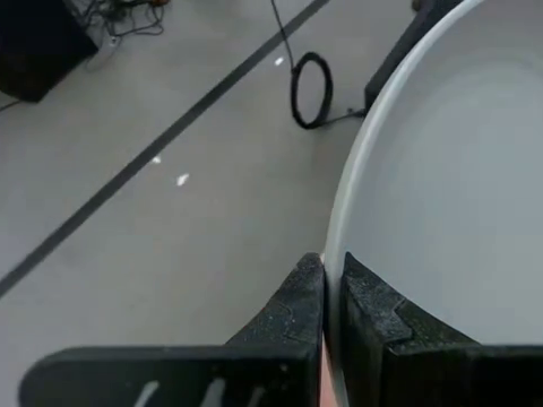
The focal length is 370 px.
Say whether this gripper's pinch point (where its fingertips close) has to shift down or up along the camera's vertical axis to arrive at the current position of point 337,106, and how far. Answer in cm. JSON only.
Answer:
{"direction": "up", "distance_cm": 43.7}

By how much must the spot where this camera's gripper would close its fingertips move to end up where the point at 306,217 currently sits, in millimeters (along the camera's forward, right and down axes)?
(1247, 111, 32)

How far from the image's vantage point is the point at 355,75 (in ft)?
5.32

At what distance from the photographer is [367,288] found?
7.9cm

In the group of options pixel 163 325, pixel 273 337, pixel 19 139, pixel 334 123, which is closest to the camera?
pixel 273 337

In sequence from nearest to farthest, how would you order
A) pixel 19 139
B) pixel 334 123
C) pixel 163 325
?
pixel 163 325 → pixel 334 123 → pixel 19 139

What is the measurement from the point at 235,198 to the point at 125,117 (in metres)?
0.78

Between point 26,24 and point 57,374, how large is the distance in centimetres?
231.0

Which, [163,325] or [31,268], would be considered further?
[31,268]

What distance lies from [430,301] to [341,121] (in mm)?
1445

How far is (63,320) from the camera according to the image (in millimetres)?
1396

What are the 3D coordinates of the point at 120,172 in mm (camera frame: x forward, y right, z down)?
(1658, -657, -136)

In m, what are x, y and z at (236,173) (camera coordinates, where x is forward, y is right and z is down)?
(1.515, -0.137, -0.122)

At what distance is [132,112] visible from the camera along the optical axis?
5.971ft

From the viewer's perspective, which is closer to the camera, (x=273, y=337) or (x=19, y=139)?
(x=273, y=337)

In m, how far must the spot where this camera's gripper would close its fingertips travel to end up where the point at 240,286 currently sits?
1.22

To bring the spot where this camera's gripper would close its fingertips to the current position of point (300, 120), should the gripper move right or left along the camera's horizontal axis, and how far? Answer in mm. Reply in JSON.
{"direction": "right", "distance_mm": 104}

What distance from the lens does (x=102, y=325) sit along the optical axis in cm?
135.3

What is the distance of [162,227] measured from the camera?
4.855 feet

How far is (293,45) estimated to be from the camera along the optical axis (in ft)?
5.94

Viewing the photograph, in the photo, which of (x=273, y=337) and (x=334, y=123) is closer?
(x=273, y=337)

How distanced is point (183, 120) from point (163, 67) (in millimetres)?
408

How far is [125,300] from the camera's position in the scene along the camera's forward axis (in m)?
1.38

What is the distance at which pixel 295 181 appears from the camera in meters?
1.43

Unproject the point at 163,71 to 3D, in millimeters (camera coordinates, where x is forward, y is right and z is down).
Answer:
(1910, -544, -669)

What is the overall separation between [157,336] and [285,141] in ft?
2.89

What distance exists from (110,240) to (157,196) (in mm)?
252
